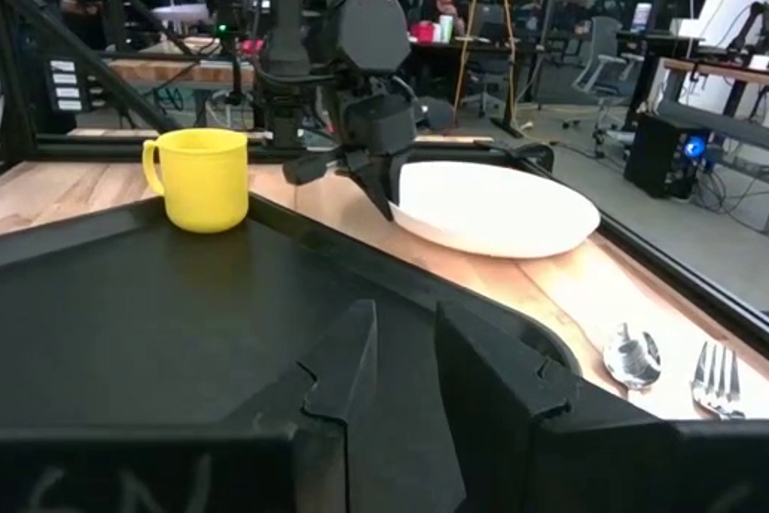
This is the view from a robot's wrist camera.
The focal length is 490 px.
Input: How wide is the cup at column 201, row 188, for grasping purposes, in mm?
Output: ~107 mm.
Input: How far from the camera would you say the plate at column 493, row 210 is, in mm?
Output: ~603 mm.
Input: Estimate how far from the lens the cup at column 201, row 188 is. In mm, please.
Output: ~473 mm.
